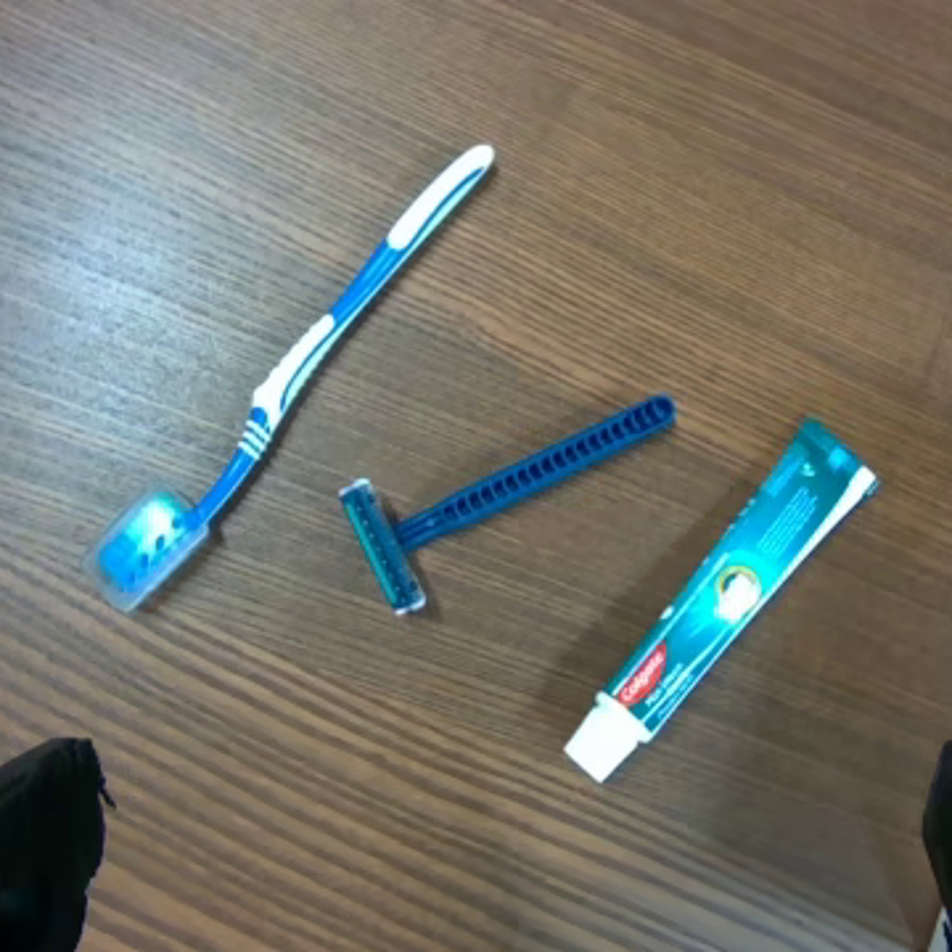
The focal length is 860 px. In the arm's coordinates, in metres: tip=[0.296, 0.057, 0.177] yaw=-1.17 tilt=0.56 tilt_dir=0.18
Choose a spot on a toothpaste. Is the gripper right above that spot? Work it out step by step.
Toothpaste: pixel (821, 479)
Where the gripper would land: (437, 630)
Offset right in the image ≈ 0.131 m
Offset up in the image ≈ 0.051 m
Image right, in the arm's axes = (cos(yaw), sin(yaw)) = (cos(-1.17), sin(-1.17)) = (0.390, -0.921)
Image up, in the arm's axes = (-sin(yaw), cos(yaw)) = (0.921, 0.390)
Move = offset right * image right + offset up * image up = 0.131 * (0.390, -0.921) + 0.051 * (0.921, 0.390) = (0.098, -0.101) m
New position = tip + move = (0.296, 0.057) + (0.098, -0.101) = (0.394, -0.044) m
Distance to move = sqrt(0.098^2 + (-0.101)^2) = 0.141 m
Lined up (within 0.02 m)? 0.141 >= 0.02, so no
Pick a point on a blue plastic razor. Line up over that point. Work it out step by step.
Blue plastic razor: pixel (638, 421)
Where the gripper would land: (437, 630)
Offset right in the image ≈ 0.065 m
Offset up in the image ≈ 0.069 m
Image right, in the arm's axes = (cos(yaw), sin(yaw)) = (cos(-1.17), sin(-1.17)) = (0.390, -0.921)
Image up, in the arm's axes = (-sin(yaw), cos(yaw)) = (0.921, 0.390)
Move = offset right * image right + offset up * image up = 0.065 * (0.390, -0.921) + 0.069 * (0.921, 0.390) = (0.089, -0.033) m
New position = tip + move = (0.296, 0.057) + (0.089, -0.033) = (0.385, 0.024) m
Distance to move = sqrt(0.089^2 + (-0.033)^2) = 0.095 m
Lined up already (within 0.02 m)? 0.095 >= 0.02, so no
